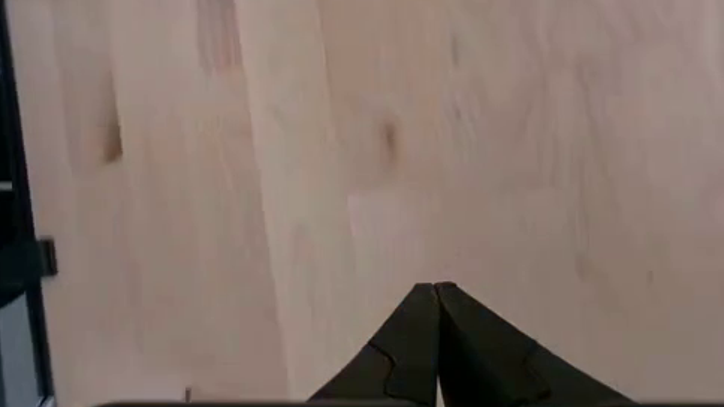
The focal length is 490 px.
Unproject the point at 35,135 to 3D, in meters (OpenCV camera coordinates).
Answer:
(-0.217, -0.045, 0.330)

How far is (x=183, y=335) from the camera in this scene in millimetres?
266

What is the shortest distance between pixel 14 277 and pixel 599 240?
35.1 centimetres

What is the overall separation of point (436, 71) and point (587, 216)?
0.085 m

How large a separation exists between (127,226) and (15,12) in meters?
0.182

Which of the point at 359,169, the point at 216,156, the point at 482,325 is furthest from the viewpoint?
the point at 216,156

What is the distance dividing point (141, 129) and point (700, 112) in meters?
0.273

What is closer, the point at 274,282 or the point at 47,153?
the point at 274,282

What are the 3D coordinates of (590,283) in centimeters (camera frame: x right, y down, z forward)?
(8.5, 3.0, 17.4)

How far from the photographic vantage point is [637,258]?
167 mm

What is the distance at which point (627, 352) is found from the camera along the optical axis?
0.548ft

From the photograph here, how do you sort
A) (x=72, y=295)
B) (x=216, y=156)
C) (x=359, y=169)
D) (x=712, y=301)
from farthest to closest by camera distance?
(x=72, y=295) → (x=216, y=156) → (x=359, y=169) → (x=712, y=301)

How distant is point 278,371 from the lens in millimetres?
236

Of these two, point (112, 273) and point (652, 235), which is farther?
point (112, 273)

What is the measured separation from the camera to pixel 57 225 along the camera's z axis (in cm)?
31.7

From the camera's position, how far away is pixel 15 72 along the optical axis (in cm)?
34.1

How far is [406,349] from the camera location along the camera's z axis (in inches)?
2.77

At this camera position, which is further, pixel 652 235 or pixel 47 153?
pixel 47 153

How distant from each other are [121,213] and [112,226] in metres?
0.011

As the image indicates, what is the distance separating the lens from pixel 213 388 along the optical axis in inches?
10.05

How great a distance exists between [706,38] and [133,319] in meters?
0.306

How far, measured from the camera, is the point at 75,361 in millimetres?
307

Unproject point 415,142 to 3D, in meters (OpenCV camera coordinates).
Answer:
(0.023, -0.026, 0.207)
